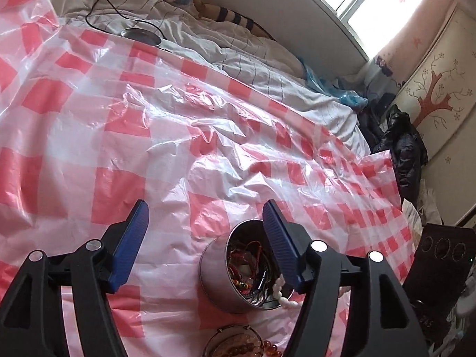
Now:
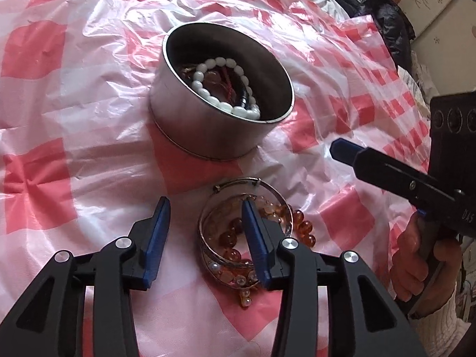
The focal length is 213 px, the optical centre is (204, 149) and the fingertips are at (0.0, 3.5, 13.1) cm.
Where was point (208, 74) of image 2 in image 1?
[244, 255]
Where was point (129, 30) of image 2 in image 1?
[192, 194]
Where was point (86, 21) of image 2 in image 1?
[162, 183]
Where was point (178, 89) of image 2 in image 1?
[222, 273]
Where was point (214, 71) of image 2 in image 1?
[248, 252]
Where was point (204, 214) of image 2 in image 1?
[211, 344]
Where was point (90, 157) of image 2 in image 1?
[156, 303]
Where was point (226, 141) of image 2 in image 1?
[242, 308]
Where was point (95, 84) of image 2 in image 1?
[165, 249]
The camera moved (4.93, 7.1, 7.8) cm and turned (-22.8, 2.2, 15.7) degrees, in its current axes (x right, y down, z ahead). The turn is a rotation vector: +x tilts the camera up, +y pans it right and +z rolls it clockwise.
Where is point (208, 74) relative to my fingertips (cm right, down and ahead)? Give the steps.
Match in image 1: (244, 255)
Lens distortion: too large to triangulate
Estimated depth ≈ 16.2 cm
Right of the camera ≈ 0.4 cm
Down from the camera ≈ -6.0 cm
Offset = (right, down, depth) - fingertips = (0.4, -6.0, 16.2) - (0.0, 3.5, 13.1) = (0.4, -9.5, 3.1) cm
If I closed now, would that point be between the fingertips? no
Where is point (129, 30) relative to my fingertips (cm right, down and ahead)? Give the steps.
Match in image 1: (192, 194)
Lens distortion: too large to triangulate
Estimated depth ≈ 17.0 cm
Right of the camera ≈ -7.1 cm
Down from the camera ≈ -11.2 cm
Offset = (right, down, depth) - fingertips = (-7.1, -11.2, 17.0) - (0.0, 3.5, 13.1) = (-7.1, -14.7, 3.9) cm
If I closed now, would that point be between the fingertips? no
